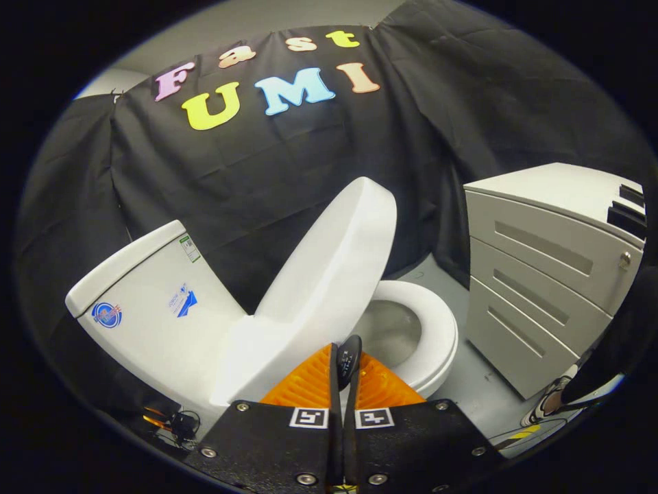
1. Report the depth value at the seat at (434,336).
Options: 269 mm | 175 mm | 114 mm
269 mm
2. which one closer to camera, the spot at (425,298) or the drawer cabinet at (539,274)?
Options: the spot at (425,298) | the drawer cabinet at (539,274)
the drawer cabinet at (539,274)
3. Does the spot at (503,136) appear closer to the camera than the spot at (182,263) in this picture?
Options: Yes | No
No
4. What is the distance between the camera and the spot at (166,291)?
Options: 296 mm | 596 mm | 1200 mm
296 mm
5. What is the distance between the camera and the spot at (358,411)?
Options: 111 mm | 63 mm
63 mm
